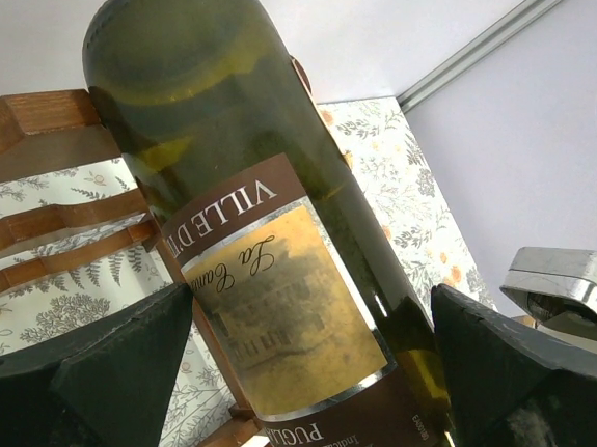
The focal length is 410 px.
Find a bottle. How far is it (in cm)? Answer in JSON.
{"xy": [277, 243], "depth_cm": 11.5}
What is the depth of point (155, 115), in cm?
12.1
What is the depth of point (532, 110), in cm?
65.6
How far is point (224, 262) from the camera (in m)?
0.118
